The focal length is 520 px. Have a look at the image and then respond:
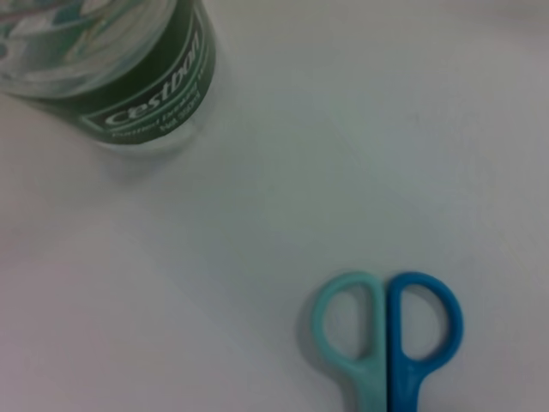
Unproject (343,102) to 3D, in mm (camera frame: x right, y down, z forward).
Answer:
(28, -39, 194)

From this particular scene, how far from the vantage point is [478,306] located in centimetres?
18.6

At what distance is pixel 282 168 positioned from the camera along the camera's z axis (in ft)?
0.634

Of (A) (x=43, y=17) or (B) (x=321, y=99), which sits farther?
(B) (x=321, y=99)

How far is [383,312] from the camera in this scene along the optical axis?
0.186m

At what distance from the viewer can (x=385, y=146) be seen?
19.2 cm

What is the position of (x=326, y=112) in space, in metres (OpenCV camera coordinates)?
(0.021, -0.036, 0.194)

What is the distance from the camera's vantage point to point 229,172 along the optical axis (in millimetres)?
194

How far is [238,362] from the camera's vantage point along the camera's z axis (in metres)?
0.189

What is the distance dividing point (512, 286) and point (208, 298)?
108 mm

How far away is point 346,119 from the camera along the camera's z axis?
19.3cm

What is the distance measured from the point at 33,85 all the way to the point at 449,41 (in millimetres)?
147

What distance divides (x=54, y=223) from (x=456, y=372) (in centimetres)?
15.5

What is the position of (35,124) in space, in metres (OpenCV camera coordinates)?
(-0.088, -0.032, 0.199)

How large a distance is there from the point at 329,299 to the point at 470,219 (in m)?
0.058

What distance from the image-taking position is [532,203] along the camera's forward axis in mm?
187

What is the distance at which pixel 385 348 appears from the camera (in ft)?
0.605

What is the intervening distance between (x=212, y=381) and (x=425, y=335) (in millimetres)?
78

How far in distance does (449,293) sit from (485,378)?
0.032 m

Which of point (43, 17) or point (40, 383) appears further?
point (40, 383)
